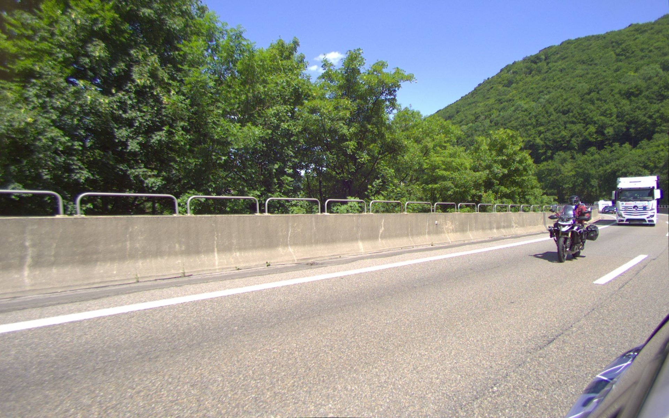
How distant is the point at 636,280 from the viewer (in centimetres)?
682

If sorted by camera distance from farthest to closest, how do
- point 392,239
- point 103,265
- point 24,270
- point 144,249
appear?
point 392,239, point 144,249, point 103,265, point 24,270

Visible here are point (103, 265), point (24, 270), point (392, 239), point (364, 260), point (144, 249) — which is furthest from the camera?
point (392, 239)

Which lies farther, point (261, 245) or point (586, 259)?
point (586, 259)

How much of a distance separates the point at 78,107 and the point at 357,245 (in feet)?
28.4

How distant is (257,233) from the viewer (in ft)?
27.0

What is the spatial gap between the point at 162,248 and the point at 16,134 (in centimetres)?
527

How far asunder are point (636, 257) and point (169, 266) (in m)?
12.3

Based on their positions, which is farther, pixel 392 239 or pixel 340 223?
pixel 392 239

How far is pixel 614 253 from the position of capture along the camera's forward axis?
10.8 m

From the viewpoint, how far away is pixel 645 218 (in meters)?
27.7

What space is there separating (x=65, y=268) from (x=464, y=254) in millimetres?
9722

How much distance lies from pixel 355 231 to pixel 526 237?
35.5 ft

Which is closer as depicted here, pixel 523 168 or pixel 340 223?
pixel 340 223

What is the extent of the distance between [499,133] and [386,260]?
27.5 meters

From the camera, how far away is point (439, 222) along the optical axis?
13552mm

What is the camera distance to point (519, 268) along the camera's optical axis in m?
8.10

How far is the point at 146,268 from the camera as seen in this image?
6.56m

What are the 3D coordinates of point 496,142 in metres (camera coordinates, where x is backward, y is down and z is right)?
(-32.59, -5.65, 15.65)

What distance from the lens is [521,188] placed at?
3615 cm

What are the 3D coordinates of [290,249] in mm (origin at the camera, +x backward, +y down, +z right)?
(-8786, 1077, -1007)

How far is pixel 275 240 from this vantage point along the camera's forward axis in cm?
854

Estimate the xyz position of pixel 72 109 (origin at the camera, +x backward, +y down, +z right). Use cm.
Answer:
(-941, -250, -699)
